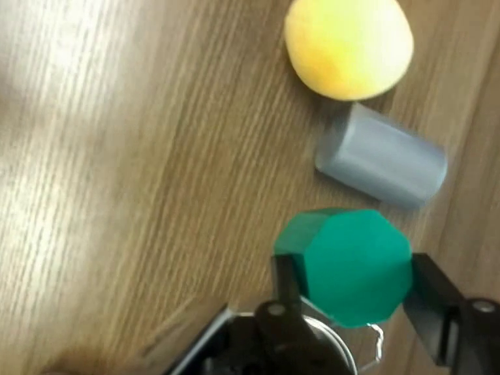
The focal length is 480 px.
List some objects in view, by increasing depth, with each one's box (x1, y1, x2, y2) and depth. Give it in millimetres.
1. yellow ball: [285, 0, 414, 100]; 225 mm
2. gray cylinder: [315, 103, 447, 209]; 255 mm

